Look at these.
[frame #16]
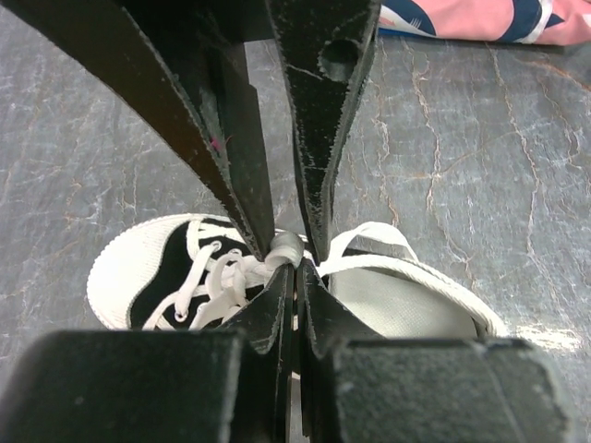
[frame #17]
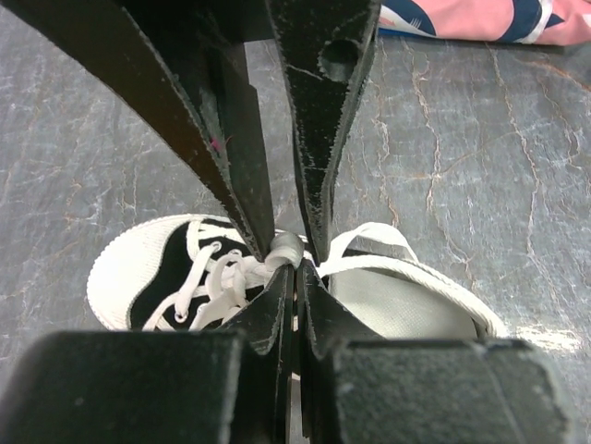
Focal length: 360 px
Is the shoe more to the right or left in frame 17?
left
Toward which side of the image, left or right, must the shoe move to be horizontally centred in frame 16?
right
